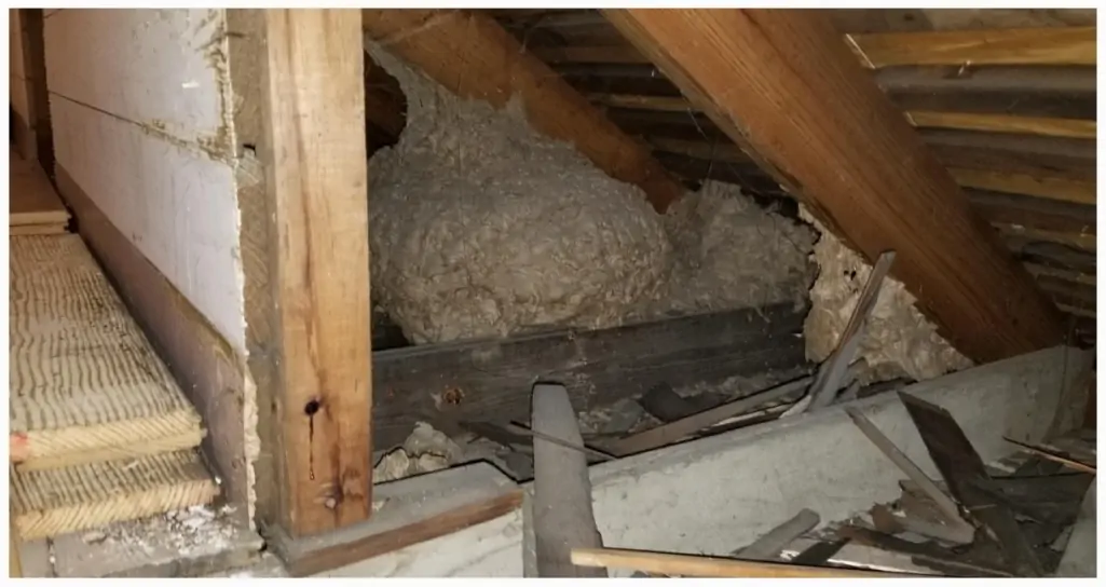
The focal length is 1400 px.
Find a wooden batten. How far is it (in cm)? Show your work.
Position in the image: (308, 262)
Endpoints: (295, 10), (316, 532)
Size in pixels = sqrt((316 - 295)**2 + (532 - 10)**2) = 522 px
Actual size ~ 55.0 cm
Distance from the camera = focal length * actual size / size in pixels = 1400 * 55.0 / 522 = 147.5 cm
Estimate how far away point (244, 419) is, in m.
1.561
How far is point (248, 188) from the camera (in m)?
1.464
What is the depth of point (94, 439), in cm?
163.7
